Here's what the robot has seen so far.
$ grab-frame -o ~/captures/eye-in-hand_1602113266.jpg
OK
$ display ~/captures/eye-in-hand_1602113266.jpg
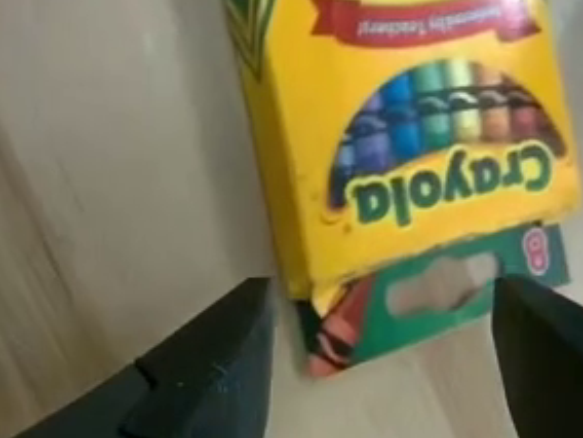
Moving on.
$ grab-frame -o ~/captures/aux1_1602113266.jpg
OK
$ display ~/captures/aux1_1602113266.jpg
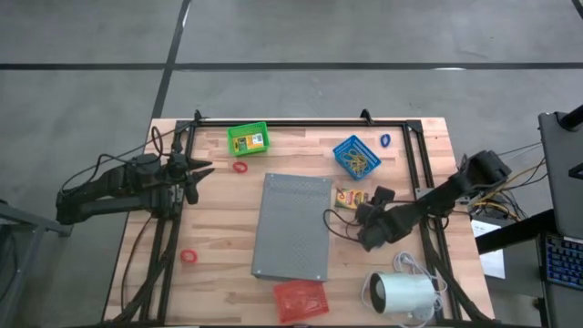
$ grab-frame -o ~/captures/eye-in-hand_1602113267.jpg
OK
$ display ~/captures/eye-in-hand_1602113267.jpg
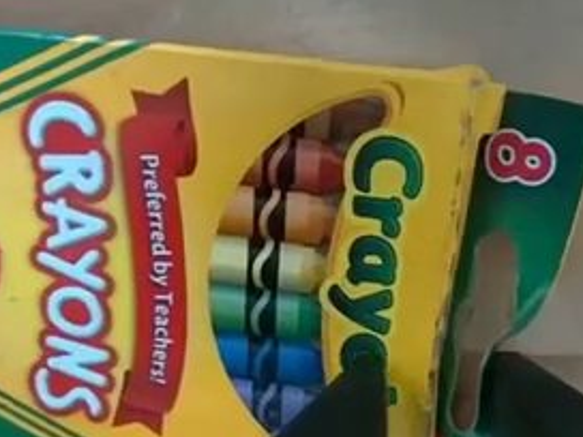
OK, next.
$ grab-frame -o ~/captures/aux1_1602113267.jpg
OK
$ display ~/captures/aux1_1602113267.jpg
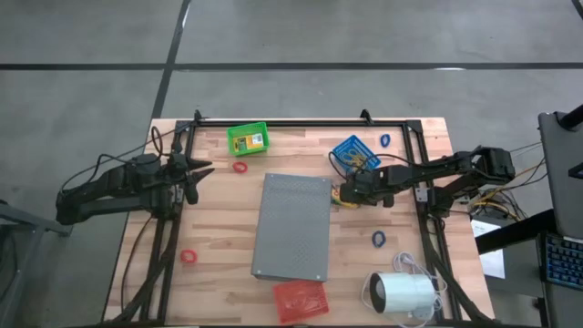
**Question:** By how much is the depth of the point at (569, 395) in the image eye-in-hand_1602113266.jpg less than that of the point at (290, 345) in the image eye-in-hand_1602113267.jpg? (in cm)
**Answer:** 2.4 cm

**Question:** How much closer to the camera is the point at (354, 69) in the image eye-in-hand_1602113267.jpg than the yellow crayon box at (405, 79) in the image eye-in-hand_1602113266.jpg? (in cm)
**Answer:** 3.4 cm

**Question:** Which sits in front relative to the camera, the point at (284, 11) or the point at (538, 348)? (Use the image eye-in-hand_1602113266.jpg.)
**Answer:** the point at (538, 348)

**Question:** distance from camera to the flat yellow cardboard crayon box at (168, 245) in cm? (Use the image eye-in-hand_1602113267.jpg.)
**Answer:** approximately 10.6 cm

